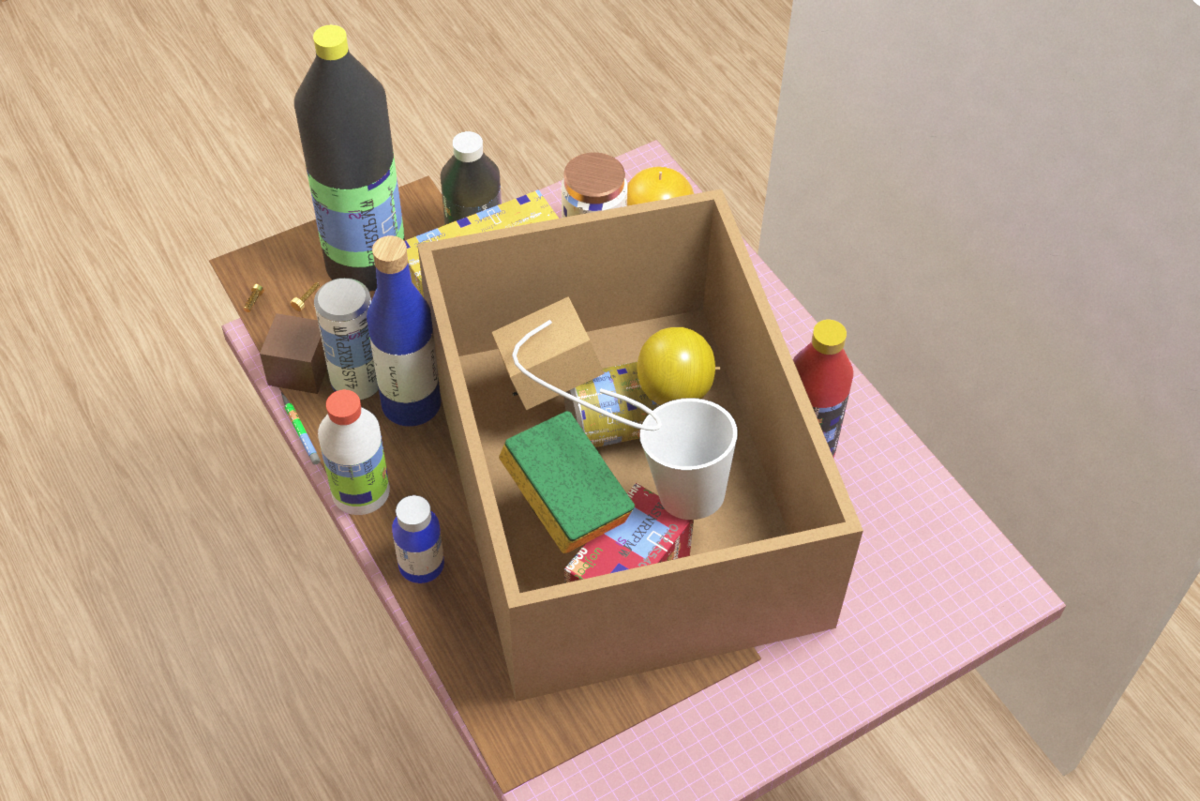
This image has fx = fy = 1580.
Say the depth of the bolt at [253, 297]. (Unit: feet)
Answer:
From the lens, the bolt at [253, 297] is about 5.4 feet away.
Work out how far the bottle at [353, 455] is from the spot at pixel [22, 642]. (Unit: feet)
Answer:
A string stretched from the bottle at [353, 455] to the spot at pixel [22, 642] would measure 3.0 feet.
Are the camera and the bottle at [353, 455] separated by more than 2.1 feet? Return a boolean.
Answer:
True
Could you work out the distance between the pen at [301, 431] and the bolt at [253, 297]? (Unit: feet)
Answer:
Taking depth into account, the pen at [301, 431] and the bolt at [253, 297] are 0.6 feet apart.
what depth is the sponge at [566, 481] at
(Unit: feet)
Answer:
The z-distance from the camera to the sponge at [566, 481] is 4.6 feet.
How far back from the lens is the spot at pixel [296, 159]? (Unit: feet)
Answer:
The picture puts the spot at pixel [296, 159] at a depth of 8.6 feet.
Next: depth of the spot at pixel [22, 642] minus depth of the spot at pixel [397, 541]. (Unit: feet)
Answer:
The additional distance from the camera to the spot at pixel [22, 642], beyond the spot at pixel [397, 541], is 2.2 feet.
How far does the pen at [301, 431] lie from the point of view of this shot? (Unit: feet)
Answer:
From where the picture was taken, the pen at [301, 431] is about 5.1 feet away.
